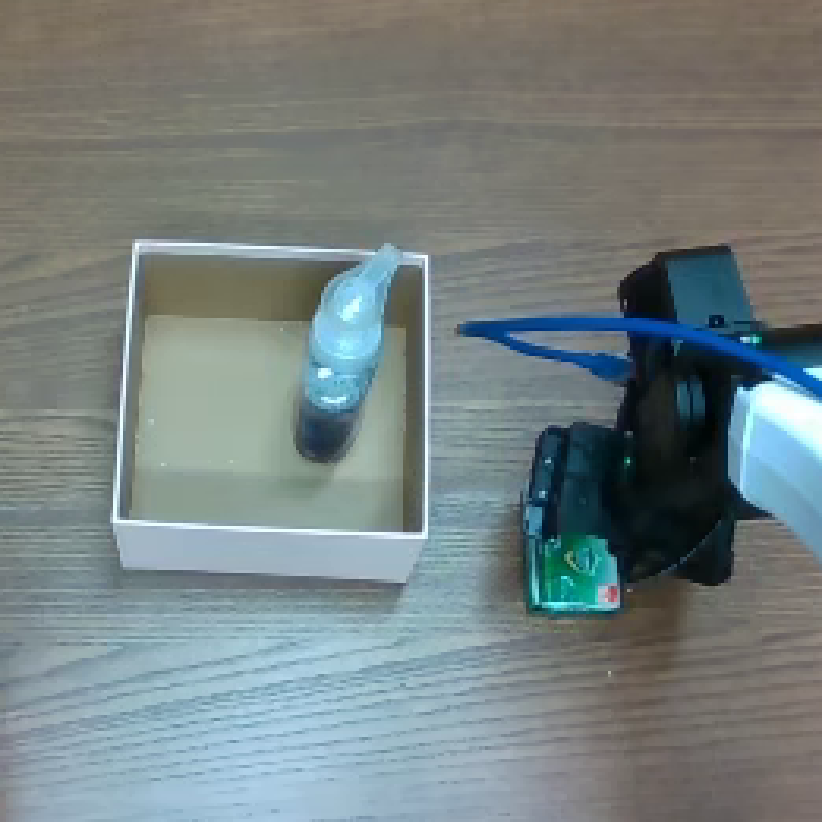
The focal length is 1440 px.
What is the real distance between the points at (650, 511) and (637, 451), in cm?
3.4
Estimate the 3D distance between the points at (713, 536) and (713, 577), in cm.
2.8
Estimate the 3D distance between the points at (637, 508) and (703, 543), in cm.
5.9
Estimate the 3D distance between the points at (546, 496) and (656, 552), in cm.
6.9
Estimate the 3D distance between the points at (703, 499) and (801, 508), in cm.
14.4
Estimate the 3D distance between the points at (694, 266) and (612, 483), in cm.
13.4
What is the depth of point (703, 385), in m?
0.659
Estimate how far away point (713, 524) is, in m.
0.817
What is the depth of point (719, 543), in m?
0.813
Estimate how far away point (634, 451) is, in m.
0.772
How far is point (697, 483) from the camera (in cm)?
72.3
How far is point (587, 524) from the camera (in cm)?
80.9
